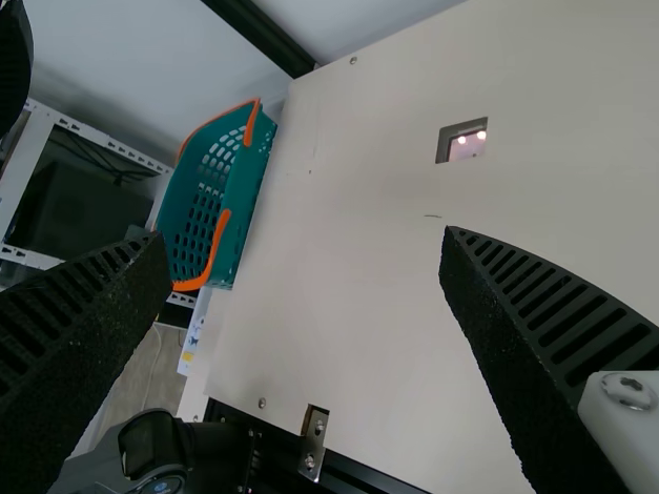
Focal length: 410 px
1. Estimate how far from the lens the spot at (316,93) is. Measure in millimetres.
735mm.
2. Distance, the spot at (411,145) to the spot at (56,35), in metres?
0.888m.
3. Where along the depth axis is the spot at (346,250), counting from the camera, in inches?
22.2in.
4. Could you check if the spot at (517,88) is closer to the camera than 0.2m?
No.
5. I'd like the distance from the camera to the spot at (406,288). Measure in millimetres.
478mm.
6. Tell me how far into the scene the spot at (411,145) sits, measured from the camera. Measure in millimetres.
544mm.
